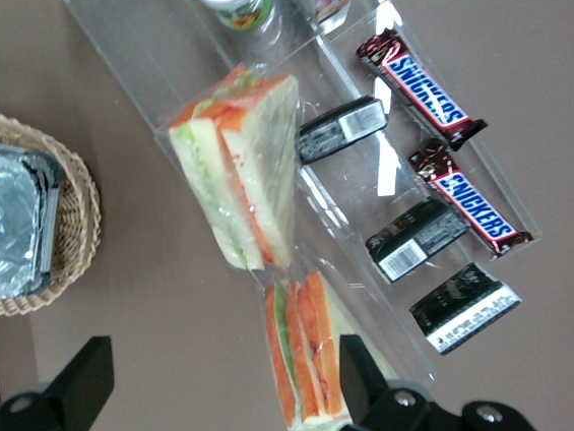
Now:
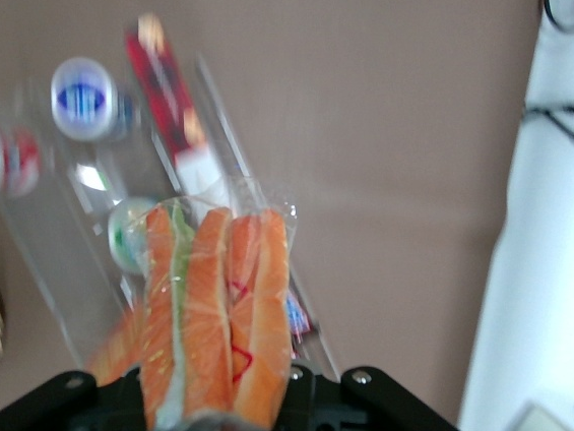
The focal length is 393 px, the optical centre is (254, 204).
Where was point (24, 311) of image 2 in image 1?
[119, 179]
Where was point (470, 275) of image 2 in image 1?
out of view
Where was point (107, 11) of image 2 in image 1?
out of view
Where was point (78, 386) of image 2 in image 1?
on the gripper
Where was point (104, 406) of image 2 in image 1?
on the gripper
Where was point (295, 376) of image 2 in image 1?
on the gripper
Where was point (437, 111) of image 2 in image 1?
out of view
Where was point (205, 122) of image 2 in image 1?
out of view
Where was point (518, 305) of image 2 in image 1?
out of view
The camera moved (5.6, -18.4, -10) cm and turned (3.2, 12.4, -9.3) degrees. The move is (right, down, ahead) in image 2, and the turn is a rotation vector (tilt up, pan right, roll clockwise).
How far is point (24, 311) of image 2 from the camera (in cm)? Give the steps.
Same point in image 1: (119, 179)
Lens distortion: small
With the camera's turn undone = (119, 179) rotated by (-3.2, -12.4, 9.3) degrees = (21, 168)
Disparity in y = 168 - 311 = -143 px
Pixels from centre = 168 - 204 = -36 px
Depth = (focal length × move down - pixels from centre × move ahead) / disparity = (393 × (-18.4) - (-36) × (-10)) / (-143) = (-7231.2 - 360) / (-143) = -7591.2 / (-143) = 53.1 cm
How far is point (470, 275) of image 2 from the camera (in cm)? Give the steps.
Same point in image 1: out of view, so can't triangulate
Depth by eye ≈ 57.0 cm
